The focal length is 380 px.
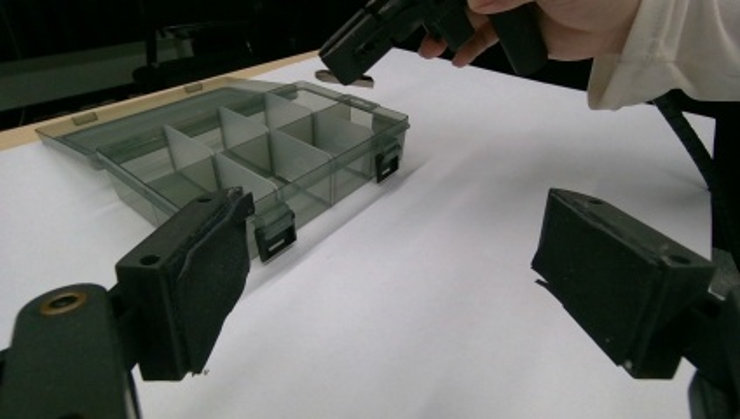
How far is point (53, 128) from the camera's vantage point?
340 mm

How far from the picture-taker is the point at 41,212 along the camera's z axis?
261 millimetres

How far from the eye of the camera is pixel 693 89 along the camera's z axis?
25.3 cm

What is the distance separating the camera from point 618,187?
1.082 ft

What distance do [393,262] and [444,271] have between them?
1.26 inches

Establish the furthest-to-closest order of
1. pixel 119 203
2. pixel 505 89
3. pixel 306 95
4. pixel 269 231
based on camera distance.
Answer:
pixel 505 89 → pixel 306 95 → pixel 119 203 → pixel 269 231

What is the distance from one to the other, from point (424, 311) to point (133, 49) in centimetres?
186.7

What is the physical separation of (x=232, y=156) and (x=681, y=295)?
0.845ft

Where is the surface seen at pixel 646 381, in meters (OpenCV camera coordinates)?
(0.135, 0.084, 0.183)

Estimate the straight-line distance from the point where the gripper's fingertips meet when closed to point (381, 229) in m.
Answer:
0.155

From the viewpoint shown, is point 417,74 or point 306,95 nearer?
point 306,95

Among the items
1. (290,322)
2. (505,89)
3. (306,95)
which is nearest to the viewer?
(290,322)

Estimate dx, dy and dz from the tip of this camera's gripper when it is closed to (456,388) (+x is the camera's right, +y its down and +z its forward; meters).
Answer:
(0.030, 0.081, 0.064)

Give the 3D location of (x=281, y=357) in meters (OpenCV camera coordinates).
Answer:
(-0.043, 0.071, 0.184)

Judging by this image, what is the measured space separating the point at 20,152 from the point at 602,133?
1.875 feet

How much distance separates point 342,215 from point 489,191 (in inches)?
4.96

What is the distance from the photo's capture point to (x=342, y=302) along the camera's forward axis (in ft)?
0.698

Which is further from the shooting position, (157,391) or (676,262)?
(157,391)

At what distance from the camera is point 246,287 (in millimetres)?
217

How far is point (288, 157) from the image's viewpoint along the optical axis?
0.286 meters

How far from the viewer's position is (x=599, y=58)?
264 mm

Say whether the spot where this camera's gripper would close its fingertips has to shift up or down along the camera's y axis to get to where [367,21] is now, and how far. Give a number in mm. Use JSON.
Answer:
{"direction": "up", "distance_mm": 111}

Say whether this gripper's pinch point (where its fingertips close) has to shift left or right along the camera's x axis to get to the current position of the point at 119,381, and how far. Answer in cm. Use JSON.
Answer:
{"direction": "left", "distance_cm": 4.3}

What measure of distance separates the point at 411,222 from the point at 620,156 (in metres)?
0.256

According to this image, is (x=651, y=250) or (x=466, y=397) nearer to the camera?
(x=651, y=250)

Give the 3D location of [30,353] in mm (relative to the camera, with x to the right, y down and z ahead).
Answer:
(-48, 20, 54)

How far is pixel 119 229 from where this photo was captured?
9.88 inches
